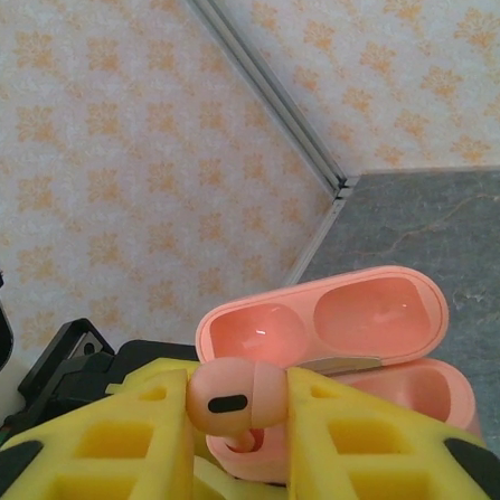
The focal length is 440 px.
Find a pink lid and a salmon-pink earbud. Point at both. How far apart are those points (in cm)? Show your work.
Pink lid: pixel (384, 314), depth ~ 10.2 cm
Salmon-pink earbud: pixel (237, 396), depth ~ 8.4 cm
Offset in the image plane ~ 3.6 cm
Depth offset = 10.2 - 8.4 = 1.8 cm
Straight-line distance = sqrt(offset in the image plane**2 + depth offset**2) = sqrt(3.6**2 + 1.8**2) = 4.0 cm
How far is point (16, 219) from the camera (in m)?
0.575
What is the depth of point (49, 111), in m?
0.591
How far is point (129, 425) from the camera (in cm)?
7.0
